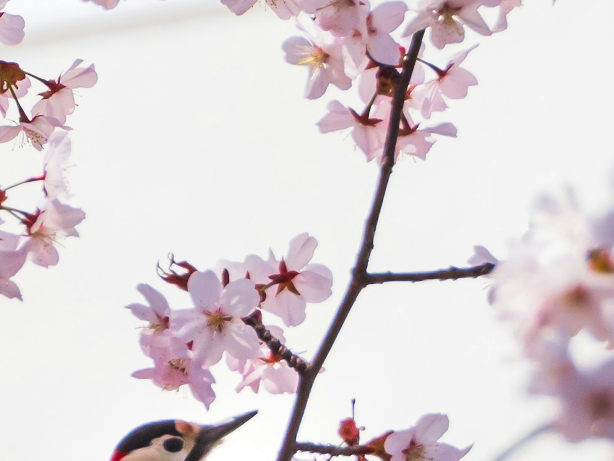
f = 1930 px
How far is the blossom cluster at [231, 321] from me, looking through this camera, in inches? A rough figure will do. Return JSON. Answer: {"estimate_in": 36}
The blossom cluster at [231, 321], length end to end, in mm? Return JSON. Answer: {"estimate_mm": 106}
